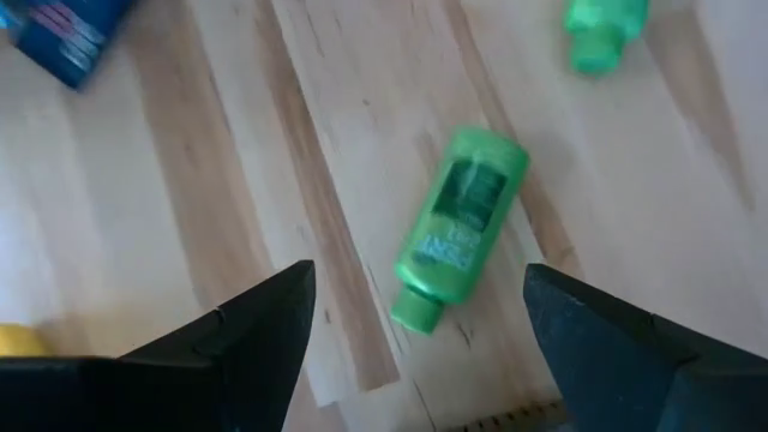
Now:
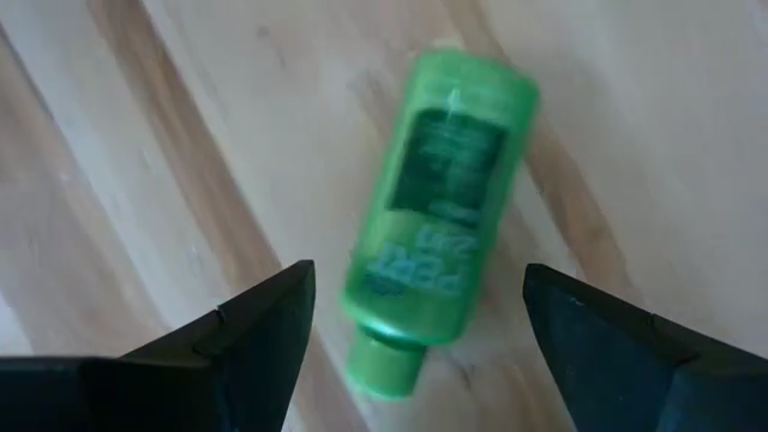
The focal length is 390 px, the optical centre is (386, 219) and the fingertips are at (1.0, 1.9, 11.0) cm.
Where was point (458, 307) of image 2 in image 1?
[467, 279]
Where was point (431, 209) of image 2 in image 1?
[457, 213]
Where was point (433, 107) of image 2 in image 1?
[463, 158]
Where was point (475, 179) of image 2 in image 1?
[486, 203]
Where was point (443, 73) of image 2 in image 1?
[472, 139]
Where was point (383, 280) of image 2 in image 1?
[424, 255]
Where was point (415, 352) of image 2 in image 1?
[437, 305]
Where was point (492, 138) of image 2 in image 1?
[497, 180]
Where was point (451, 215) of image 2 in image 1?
[469, 222]
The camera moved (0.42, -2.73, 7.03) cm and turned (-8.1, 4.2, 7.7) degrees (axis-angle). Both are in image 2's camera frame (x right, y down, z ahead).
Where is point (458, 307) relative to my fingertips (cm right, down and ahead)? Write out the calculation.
In image 1: (467, 279)
Lens distortion: small
Without the rotation = (467, 279) rotated by (8.1, -4.2, -7.7) degrees = (440, 214)
Disparity in y = 214 - 307 = -93 px
Pixels from centre = 214 - 219 = -5 px
Depth = (focal length · move down - pixels from centre · move ahead) / disparity = (390 · (-2.73) - (-5) · 7.03) / (-93) = (-1064.7 - (-35.15)) / (-93) = -1029.55 / (-93) = 11.1 cm
Right of the camera = (x - centre x) · depth / focal length = (458 - 386) · 11.1 / 390 = 2.0 cm
Down from the camera = (y - centre y) · depth / focal length = (307 - 219) · 11.1 / 390 = 2.5 cm
From the fingertips = (right, down, depth) - fingertips = (2.0, 2.5, 11.1) - (1.0, 1.9, 11.0) = (1.0, 0.6, 0.1) cm
If I closed now, would that point be between the fingertips? yes
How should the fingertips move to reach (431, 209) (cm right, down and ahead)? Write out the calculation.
In image 1: (457, 213)
Lens distortion: small
Without the rotation = (457, 213) rotated by (8.1, -4.2, -7.7) degrees = (423, 150)
Disparity in y = 150 - 209 = -59 px
Pixels from centre = 150 - 219 = -69 px
Depth = (focal length · move down - pixels from centre · move ahead) / disparity = (390 · (-2.73) - (-69) · 7.03) / (-59) = (-1064.7 - (-485.07)) / (-59) = -579.63 / (-59) = 9.8 cm
Right of the camera = (x - centre x) · depth / focal length = (431 - 386) · 9.8 / 390 = 1.1 cm
Down from the camera = (y - centre y) · depth / focal length = (209 - 219) · 9.8 / 390 = -0.3 cm
From the fingertips = (right, down, depth) - fingertips = (1.1, -0.3, 9.8) - (1.0, 1.9, 11.0) = (0.1, -2.2, -1.2) cm
If I closed now, would that point be between the fingertips? no
